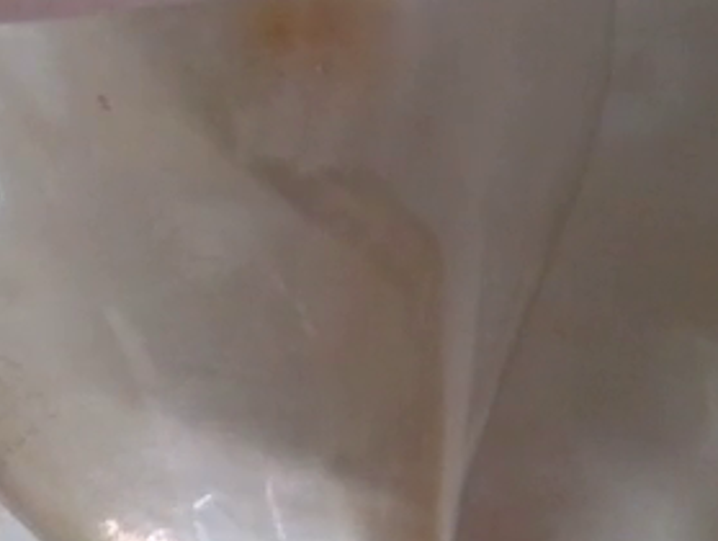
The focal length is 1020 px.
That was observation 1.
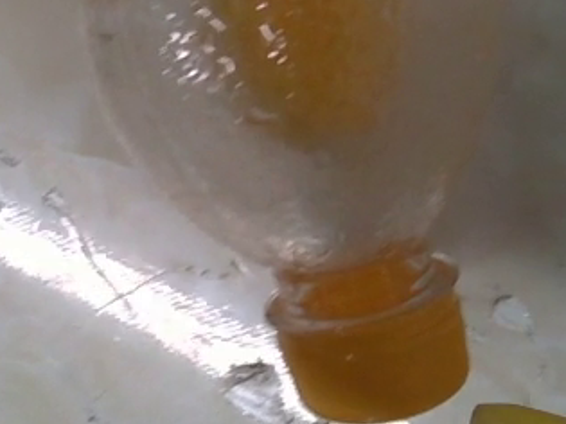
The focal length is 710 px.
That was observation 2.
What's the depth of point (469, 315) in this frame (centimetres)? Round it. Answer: 15
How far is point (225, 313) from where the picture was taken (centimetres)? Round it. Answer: 16
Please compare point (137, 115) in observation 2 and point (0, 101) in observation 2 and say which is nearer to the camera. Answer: point (137, 115) in observation 2
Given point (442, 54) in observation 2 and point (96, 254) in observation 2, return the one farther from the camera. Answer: point (96, 254) in observation 2
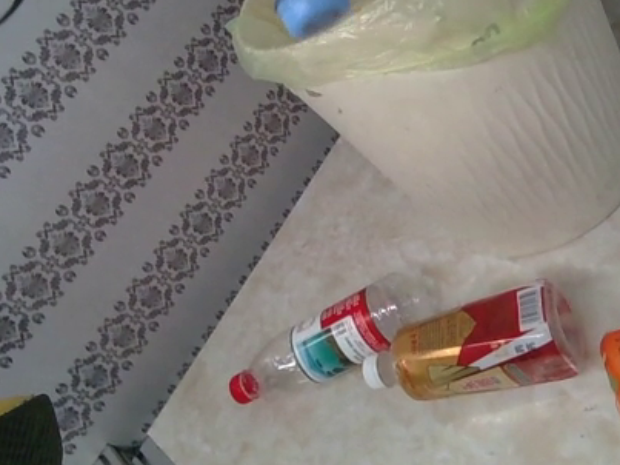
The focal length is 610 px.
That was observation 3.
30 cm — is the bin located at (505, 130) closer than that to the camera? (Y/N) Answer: N.
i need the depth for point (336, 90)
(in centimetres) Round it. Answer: 41
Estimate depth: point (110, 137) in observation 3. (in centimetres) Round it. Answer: 76
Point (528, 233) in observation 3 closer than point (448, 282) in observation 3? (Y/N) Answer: Y.
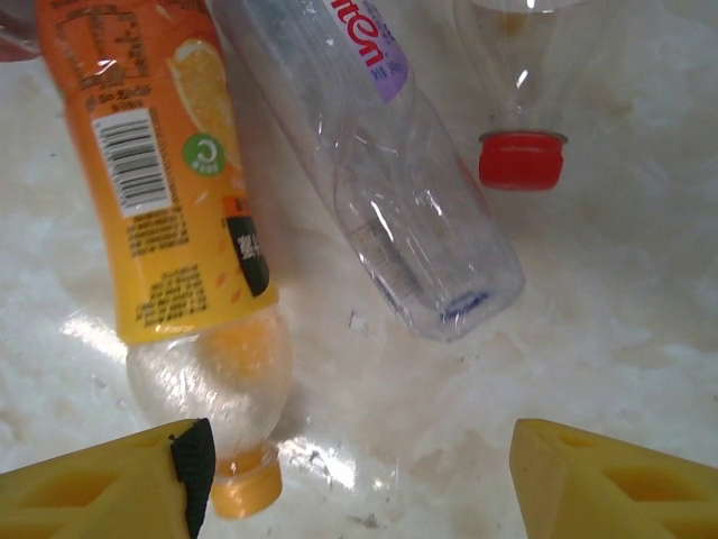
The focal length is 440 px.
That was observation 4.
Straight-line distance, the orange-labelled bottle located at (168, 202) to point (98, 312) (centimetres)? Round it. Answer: 10
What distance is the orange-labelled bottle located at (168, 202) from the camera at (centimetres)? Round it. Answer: 15
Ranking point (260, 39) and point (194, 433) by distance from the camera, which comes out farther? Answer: point (260, 39)
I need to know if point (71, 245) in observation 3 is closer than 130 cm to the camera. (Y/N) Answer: Y.
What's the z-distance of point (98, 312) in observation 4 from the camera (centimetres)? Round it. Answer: 21
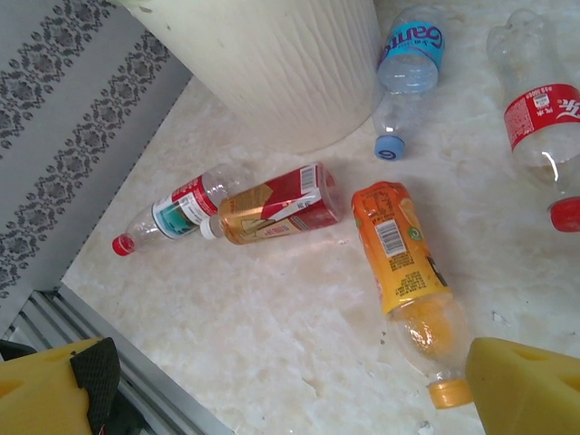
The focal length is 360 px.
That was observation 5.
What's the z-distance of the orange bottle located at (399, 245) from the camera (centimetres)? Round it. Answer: 32
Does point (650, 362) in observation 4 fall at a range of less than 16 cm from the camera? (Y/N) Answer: N.
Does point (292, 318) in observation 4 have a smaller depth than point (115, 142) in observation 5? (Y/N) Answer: Y.
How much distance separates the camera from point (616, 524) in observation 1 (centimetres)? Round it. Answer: 10
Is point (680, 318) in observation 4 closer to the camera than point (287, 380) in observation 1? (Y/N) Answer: N.
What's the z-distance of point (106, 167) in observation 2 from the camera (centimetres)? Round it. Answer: 15
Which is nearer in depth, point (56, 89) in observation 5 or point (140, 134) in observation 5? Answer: point (56, 89) in observation 5
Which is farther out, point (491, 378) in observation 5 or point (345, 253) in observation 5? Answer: point (345, 253) in observation 5
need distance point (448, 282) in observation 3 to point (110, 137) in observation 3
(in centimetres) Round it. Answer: 45
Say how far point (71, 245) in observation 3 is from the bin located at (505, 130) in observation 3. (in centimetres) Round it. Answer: 55
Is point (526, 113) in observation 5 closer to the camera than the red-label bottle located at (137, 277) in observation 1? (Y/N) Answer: N.
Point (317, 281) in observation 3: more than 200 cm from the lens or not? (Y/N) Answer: N.
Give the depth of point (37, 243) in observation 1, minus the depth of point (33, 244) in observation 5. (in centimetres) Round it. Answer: -55
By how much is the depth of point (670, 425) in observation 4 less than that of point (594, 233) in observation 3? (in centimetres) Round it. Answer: 30
